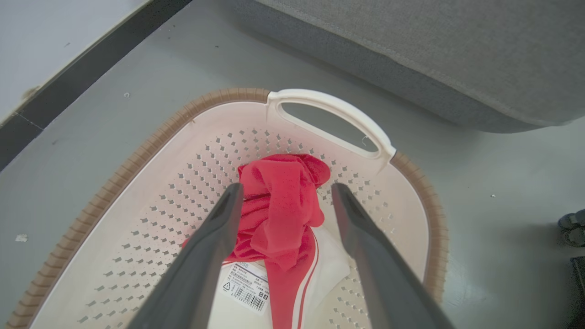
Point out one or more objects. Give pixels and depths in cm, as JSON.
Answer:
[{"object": "label sticker", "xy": [247, 285], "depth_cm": 23.5}, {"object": "cream perforated basket", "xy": [173, 137], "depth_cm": 18.1}]

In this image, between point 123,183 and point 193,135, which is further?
point 193,135

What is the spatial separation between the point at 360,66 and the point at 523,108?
0.167 m

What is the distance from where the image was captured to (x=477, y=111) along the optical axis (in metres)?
0.235

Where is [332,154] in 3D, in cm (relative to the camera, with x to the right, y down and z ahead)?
(3.2, -0.3, 17.8)

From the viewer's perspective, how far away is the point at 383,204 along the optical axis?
6.63 inches

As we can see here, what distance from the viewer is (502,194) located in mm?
307

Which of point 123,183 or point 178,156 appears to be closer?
point 123,183

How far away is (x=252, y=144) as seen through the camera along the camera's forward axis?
0.212 m

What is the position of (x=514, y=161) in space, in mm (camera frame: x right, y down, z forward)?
(346, 5, 327)

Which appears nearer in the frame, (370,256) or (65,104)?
(370,256)

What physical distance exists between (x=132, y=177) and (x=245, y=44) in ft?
1.074

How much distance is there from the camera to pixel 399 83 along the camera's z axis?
0.855 ft

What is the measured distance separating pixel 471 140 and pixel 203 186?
398mm

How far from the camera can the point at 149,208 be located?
193 mm

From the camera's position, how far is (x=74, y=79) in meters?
0.325

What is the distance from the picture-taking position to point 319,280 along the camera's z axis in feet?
0.792

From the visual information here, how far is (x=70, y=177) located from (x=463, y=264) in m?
0.546
